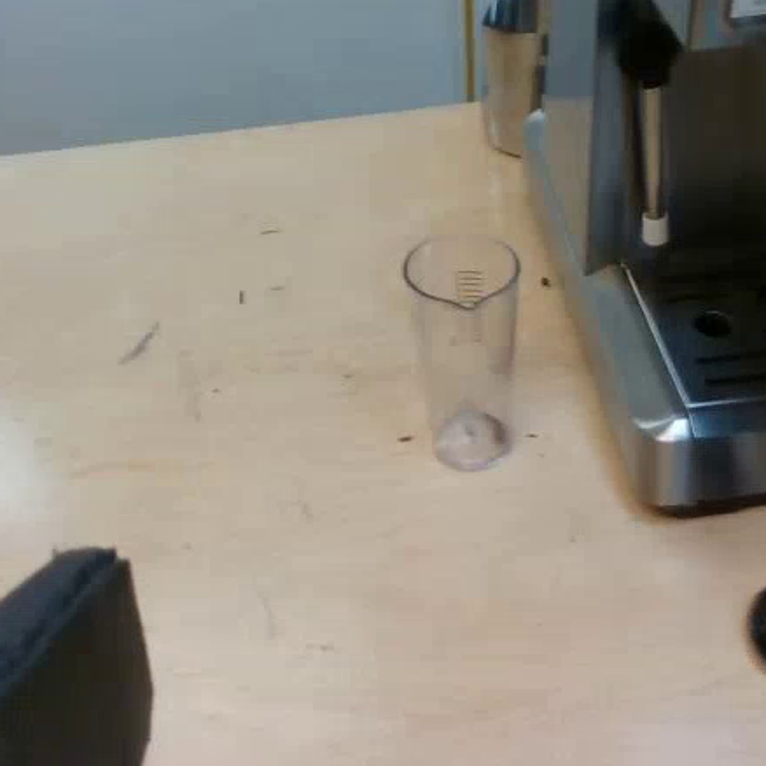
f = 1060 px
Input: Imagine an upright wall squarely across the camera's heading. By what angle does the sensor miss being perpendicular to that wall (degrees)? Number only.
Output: 47
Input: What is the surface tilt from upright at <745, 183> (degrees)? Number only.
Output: 0
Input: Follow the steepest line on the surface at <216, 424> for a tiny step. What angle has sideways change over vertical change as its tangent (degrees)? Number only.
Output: 90
